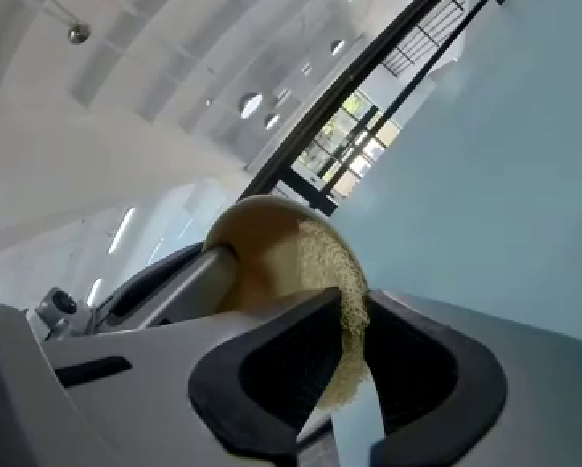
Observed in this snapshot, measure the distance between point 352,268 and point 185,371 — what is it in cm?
8.1

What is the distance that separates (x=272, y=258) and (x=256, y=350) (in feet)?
0.288

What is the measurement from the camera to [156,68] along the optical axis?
3384 mm

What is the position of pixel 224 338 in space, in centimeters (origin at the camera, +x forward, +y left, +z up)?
(8.0, 2.2, -3.4)

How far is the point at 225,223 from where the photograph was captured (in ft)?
0.513

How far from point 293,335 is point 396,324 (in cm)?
3.7

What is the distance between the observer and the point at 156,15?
8.189 ft

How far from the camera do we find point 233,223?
0.155 metres

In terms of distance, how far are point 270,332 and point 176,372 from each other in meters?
0.030

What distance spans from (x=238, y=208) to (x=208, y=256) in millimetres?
39

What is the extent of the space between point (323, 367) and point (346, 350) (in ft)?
0.050

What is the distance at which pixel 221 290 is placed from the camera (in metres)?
0.162

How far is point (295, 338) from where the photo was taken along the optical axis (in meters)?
0.087

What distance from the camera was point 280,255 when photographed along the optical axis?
154 millimetres

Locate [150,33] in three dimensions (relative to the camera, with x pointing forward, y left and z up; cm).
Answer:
(268.2, 224.3, 267.2)

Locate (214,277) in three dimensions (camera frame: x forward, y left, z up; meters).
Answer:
(0.158, 0.048, -0.028)

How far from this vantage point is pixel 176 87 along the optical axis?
4.063 m

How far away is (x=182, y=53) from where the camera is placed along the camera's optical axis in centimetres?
352.2
